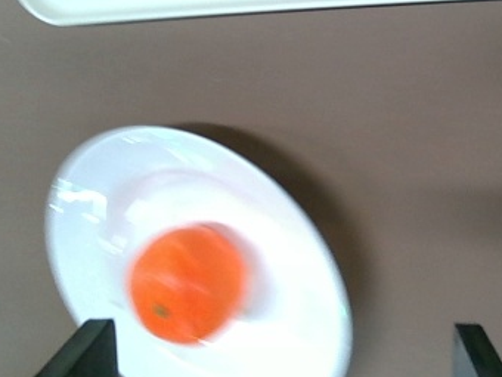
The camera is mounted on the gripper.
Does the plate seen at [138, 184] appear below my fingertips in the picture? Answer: no
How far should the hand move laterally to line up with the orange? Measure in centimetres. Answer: left by 6.8 centimeters
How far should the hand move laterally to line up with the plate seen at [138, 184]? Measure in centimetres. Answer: left by 11.3 centimeters
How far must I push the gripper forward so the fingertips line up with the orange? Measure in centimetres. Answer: 16.8 centimeters
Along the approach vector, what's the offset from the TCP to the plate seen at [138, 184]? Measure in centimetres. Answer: 21.7 centimeters
